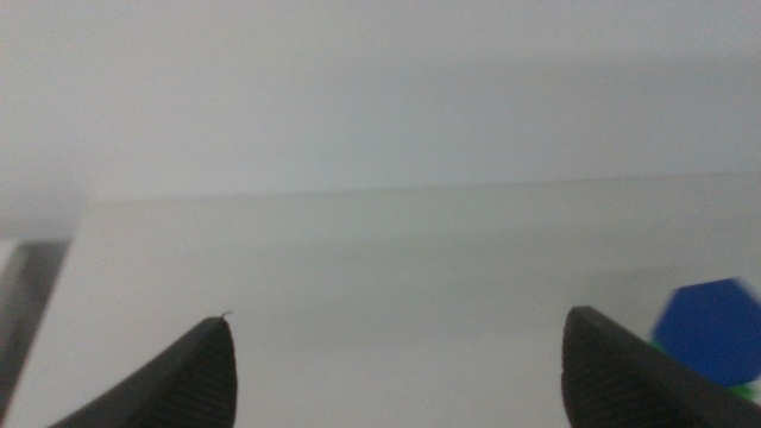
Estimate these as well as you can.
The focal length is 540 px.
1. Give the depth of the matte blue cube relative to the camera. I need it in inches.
Somewhere near 13.3 in.
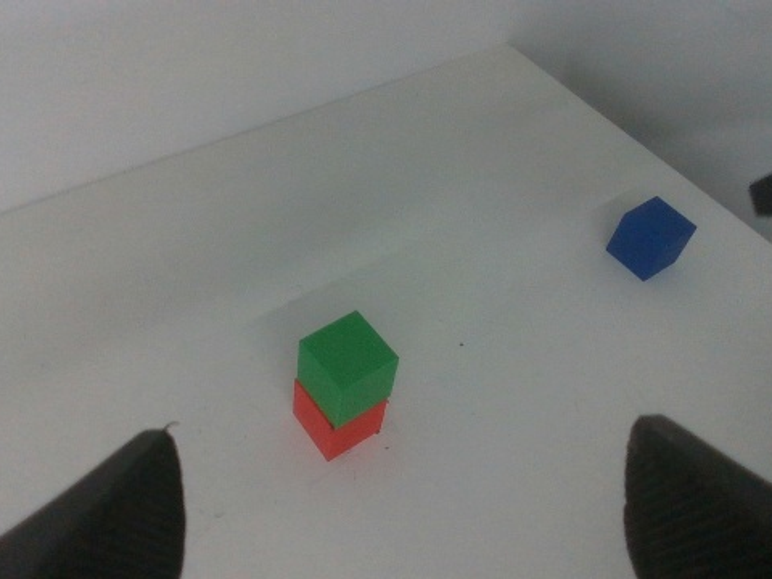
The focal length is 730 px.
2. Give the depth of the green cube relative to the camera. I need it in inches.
Somewhere near 19.2 in.
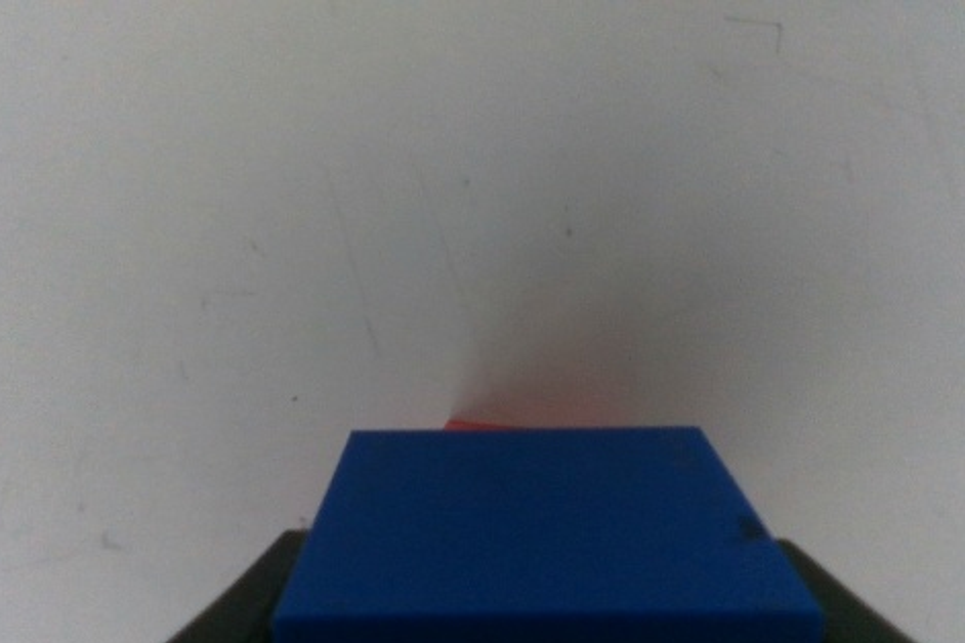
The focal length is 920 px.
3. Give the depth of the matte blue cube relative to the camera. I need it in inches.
Somewhere near 4.4 in.
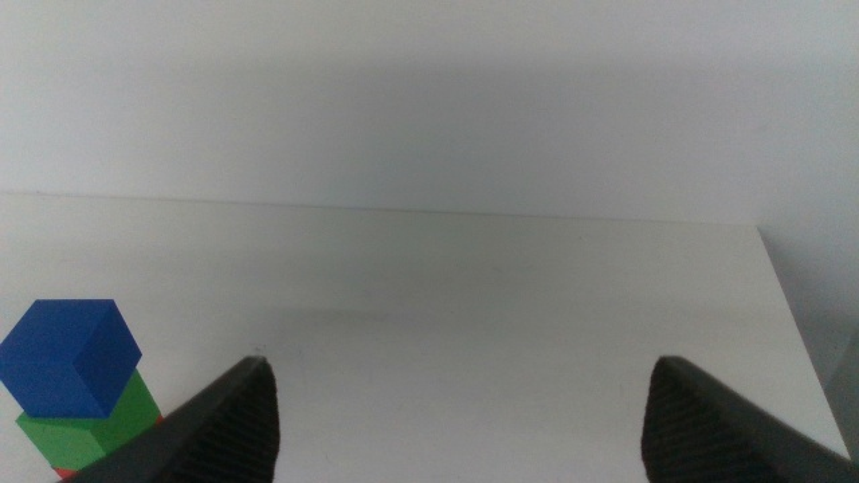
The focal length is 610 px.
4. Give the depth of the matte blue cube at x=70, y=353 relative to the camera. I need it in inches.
Somewhere near 13.3 in.
